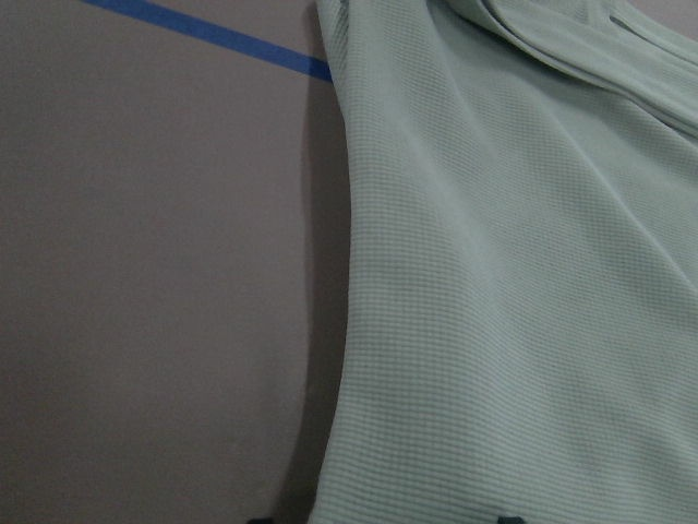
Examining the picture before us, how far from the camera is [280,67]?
0.213 meters

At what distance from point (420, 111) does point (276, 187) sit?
7.6cm

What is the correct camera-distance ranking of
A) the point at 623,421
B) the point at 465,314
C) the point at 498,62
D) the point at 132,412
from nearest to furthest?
the point at 132,412 → the point at 465,314 → the point at 623,421 → the point at 498,62

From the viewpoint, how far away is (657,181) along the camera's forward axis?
10.51 inches

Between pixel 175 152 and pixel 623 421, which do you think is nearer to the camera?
pixel 175 152

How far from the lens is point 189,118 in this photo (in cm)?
19.1

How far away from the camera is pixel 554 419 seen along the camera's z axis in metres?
0.196

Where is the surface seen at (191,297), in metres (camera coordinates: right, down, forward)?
(-0.053, 0.011, 0.170)

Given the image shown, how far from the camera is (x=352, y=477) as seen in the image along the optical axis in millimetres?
156

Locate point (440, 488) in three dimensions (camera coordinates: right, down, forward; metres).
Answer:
(0.027, 0.068, 0.154)

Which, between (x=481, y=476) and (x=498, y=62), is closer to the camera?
(x=481, y=476)

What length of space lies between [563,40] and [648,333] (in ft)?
0.536

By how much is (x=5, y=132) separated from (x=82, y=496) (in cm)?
11.8

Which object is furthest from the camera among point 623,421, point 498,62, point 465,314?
point 498,62

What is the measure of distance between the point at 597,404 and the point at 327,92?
171 millimetres

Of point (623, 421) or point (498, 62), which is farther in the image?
point (498, 62)

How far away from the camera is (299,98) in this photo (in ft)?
0.691

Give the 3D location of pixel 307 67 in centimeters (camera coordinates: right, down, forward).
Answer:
(-1.8, -8.5, 21.8)

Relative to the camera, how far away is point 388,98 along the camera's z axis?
216 millimetres

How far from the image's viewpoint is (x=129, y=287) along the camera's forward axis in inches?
6.47

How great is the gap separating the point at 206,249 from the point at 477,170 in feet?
0.405

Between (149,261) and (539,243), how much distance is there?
162 mm

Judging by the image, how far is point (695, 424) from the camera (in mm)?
220
